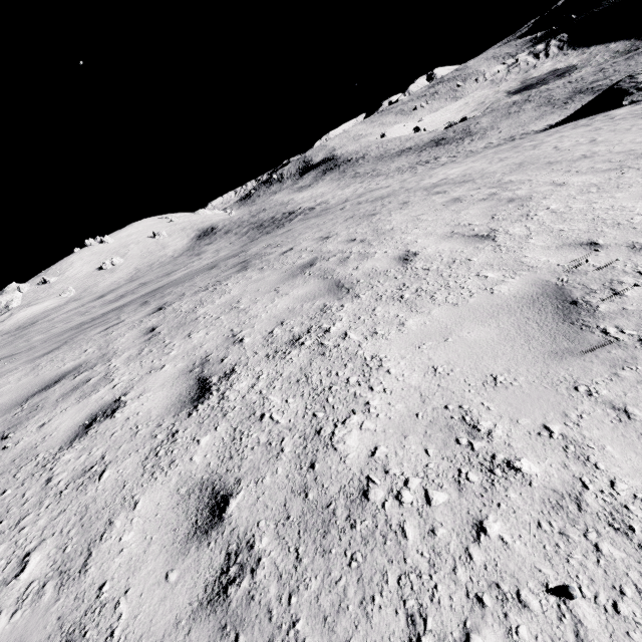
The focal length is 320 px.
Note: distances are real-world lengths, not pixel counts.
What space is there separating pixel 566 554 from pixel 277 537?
3.78 ft

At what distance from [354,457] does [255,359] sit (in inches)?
66.0

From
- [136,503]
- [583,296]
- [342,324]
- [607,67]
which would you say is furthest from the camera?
[607,67]

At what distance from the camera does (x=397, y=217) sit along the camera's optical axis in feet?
24.9

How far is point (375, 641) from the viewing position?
1087mm

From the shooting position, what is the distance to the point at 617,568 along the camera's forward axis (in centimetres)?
107

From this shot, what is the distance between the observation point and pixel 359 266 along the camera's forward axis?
16.3 ft

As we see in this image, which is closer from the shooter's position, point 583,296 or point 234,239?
point 583,296

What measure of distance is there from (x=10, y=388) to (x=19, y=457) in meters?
2.55

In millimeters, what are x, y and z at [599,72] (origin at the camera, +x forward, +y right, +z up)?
(52031, 45121, 40243)

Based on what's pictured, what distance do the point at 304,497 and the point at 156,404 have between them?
6.38 feet

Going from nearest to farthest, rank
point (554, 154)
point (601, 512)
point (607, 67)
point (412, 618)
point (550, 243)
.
point (412, 618)
point (601, 512)
point (550, 243)
point (554, 154)
point (607, 67)

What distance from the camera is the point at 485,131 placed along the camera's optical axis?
178ft

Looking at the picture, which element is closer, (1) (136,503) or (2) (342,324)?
(1) (136,503)

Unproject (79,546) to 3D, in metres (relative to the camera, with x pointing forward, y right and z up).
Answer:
(1.80, -1.36, -1.27)

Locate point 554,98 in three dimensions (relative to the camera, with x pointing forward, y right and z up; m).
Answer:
(51.41, 37.35, 35.58)

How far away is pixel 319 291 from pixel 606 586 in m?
3.76

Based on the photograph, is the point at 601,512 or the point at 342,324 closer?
the point at 601,512

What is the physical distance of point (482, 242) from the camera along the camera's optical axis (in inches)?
172

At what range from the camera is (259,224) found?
66.3 meters

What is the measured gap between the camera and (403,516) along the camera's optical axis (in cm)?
142

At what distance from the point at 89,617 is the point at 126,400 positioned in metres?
2.07

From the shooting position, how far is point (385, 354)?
259 centimetres
